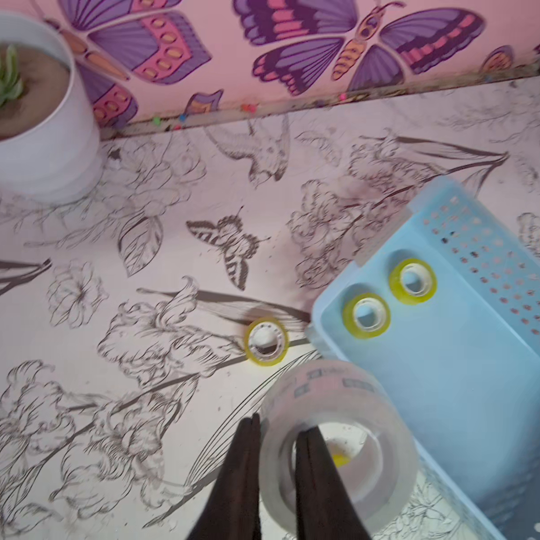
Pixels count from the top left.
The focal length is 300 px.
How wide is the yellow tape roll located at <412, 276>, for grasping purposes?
Approximately 4.9 centimeters.
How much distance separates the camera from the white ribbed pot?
Approximately 25.2 centimeters.
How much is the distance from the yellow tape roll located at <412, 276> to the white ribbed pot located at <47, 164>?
Approximately 37.6 centimeters.
